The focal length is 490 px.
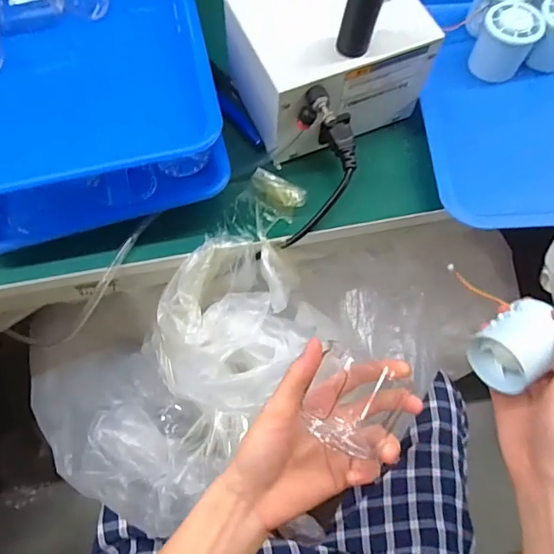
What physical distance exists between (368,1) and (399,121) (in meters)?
0.153

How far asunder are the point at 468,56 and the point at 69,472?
2.021 ft

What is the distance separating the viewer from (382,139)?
20.71 inches

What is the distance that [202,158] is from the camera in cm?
46.6

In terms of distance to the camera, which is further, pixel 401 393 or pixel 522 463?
pixel 522 463

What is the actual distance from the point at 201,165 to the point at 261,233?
8.6 cm

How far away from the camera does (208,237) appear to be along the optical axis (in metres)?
0.473

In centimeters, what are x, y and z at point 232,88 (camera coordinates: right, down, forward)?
(-4.8, -20.1, 53.0)

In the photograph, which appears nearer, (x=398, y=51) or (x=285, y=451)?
(x=285, y=451)

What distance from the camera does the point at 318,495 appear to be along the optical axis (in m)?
0.327

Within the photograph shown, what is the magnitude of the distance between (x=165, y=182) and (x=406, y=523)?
1.496 feet

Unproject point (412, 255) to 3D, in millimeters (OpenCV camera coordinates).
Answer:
(167, -27, 625)

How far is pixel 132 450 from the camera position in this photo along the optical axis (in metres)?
0.499

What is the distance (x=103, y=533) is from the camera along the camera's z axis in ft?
1.687

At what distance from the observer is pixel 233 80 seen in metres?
0.528

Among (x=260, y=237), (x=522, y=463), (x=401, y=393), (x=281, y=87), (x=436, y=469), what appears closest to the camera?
(x=401, y=393)

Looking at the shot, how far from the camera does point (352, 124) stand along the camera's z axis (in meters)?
0.493

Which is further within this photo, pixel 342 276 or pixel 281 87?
pixel 342 276

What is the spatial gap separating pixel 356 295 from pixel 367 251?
0.083 m

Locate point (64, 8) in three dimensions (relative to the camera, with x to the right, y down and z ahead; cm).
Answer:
(-21.2, -26.6, 48.1)

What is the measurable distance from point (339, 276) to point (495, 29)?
29.7 cm

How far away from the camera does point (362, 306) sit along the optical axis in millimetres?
580

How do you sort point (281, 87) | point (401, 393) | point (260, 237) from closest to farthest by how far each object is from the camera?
point (401, 393), point (281, 87), point (260, 237)
